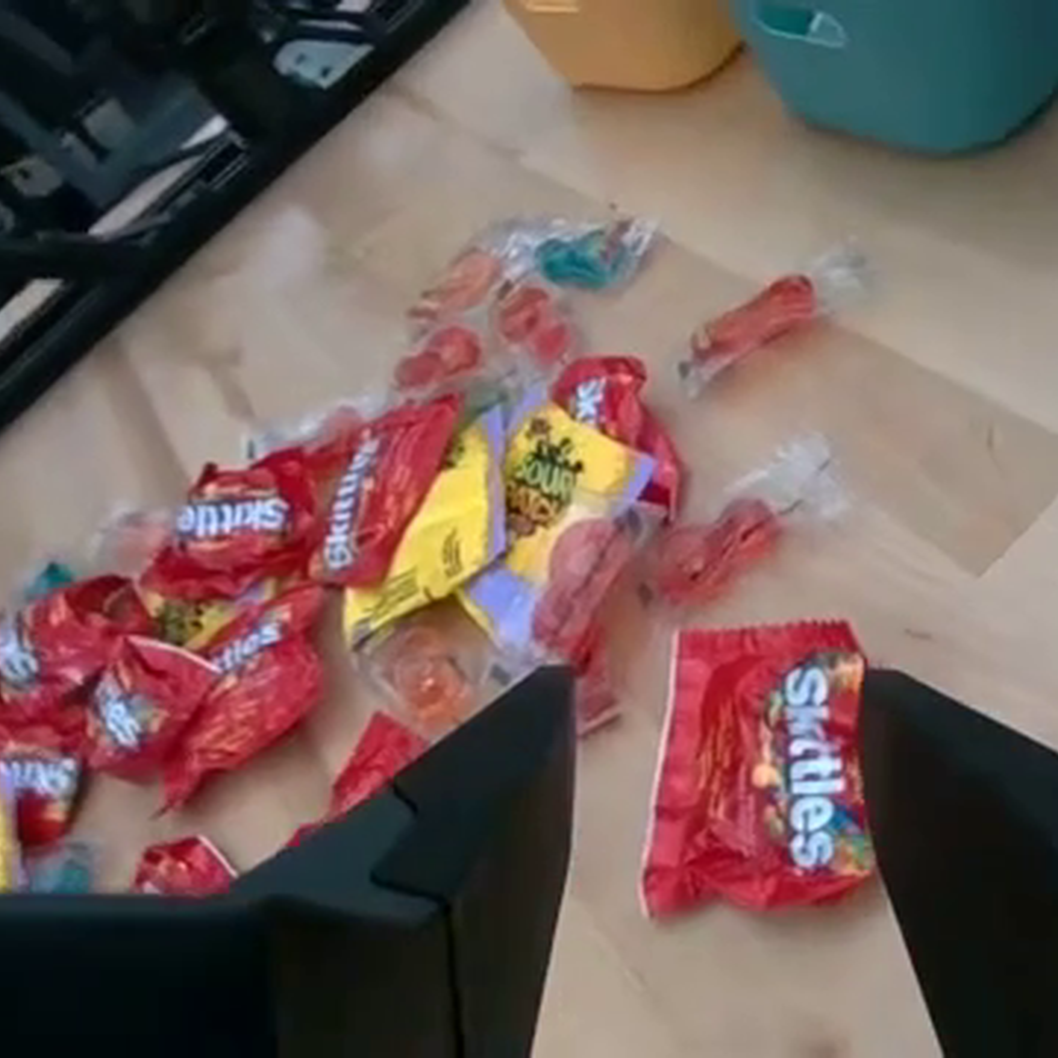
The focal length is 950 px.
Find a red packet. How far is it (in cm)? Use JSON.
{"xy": [762, 771], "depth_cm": 24.4}
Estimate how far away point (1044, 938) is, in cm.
6.8
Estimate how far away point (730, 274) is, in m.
0.374
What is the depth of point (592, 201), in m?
0.446
